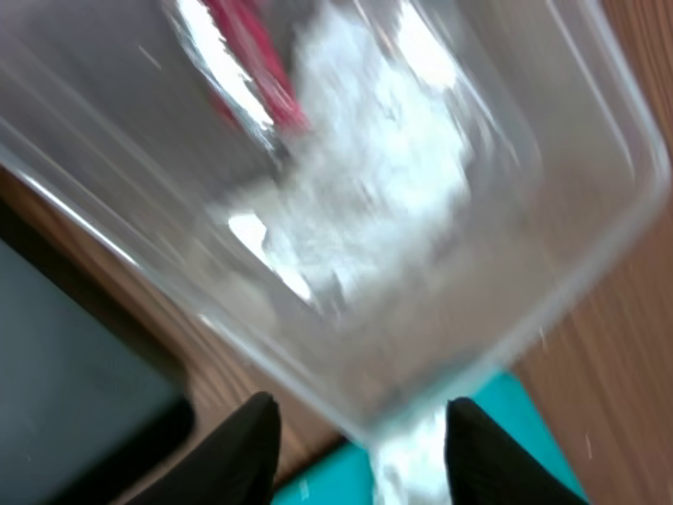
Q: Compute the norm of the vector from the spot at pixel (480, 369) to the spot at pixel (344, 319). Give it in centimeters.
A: 11.2 cm
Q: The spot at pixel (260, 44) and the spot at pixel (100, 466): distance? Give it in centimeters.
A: 26.4 cm
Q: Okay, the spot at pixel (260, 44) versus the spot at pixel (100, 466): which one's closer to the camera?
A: the spot at pixel (260, 44)
